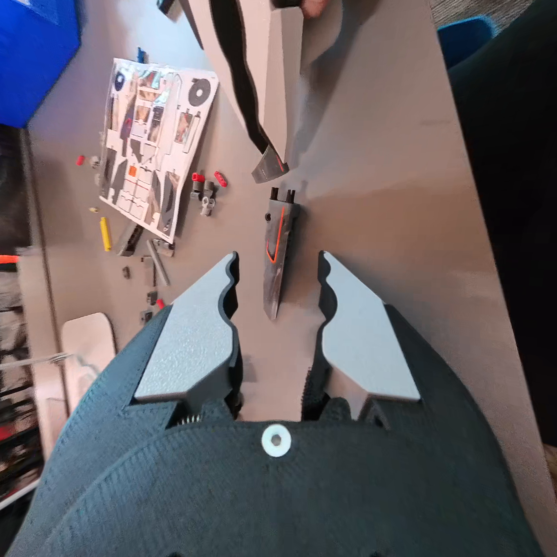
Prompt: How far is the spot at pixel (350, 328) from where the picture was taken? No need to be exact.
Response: The spot at pixel (350, 328) sits about 8 centimeters away.

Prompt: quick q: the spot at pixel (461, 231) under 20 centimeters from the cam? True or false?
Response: true

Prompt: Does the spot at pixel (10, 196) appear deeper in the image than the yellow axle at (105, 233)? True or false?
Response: true

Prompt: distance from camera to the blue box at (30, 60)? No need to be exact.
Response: Its depth is about 31 centimeters.

